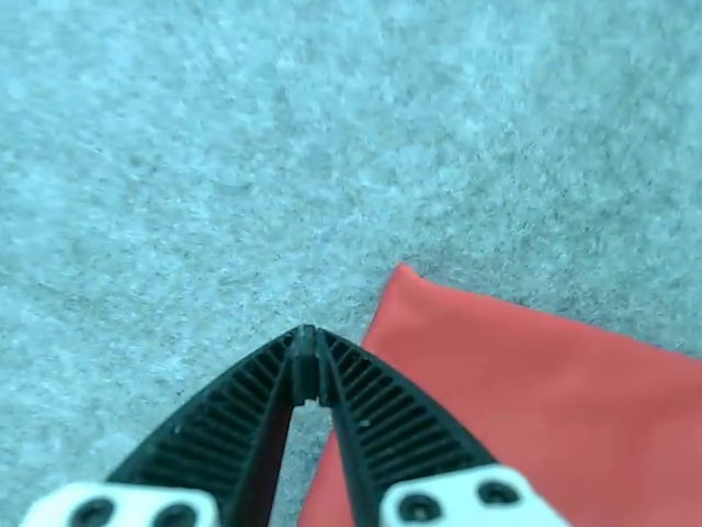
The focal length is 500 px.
Measured from the camera, the closer of the spot at (274, 446) and the spot at (460, 350) is the spot at (274, 446).
As the crow flies, the spot at (274, 446) to the spot at (176, 482) is 1.1 in.
From the lens, the spot at (681, 435) is about 6.4 in away.
Along the camera's viewing axis, the spot at (176, 482) is 3.1 in out.
